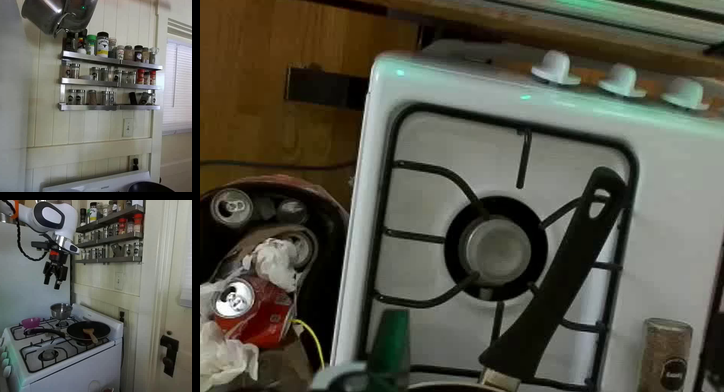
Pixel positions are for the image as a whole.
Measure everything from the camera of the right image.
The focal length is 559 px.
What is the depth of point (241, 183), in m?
0.89
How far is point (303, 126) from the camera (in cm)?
140.1
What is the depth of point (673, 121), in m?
0.53
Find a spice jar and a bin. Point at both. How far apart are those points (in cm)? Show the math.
Spice jar: pixel (662, 369), depth ≈ 52.7 cm
Bin: pixel (265, 196), depth ≈ 89.1 cm
Gap across the image ≈ 53.9 cm
Depth gap = 89.1 - 52.7 = 36.4 cm
Total distance = √(gap across the image² + depth gap²) = √(53.9² + 36.4²) = 65.0 cm
